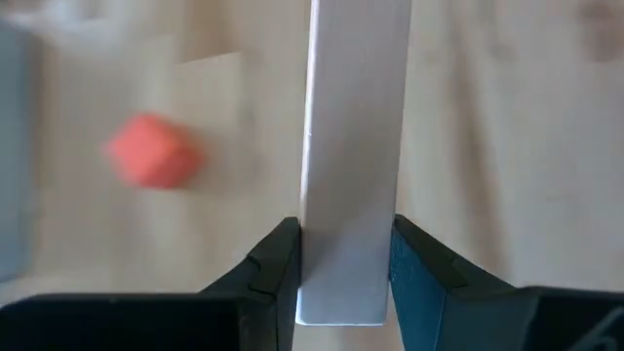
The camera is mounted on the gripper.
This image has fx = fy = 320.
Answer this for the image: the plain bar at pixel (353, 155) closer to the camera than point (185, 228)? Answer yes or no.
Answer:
yes
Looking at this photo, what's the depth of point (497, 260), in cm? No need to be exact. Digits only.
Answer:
16
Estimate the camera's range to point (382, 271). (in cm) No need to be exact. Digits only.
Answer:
10
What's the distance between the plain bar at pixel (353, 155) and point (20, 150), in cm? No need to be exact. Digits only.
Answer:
24
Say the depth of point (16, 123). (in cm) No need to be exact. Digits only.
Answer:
21
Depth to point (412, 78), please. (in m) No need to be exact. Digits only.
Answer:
0.18
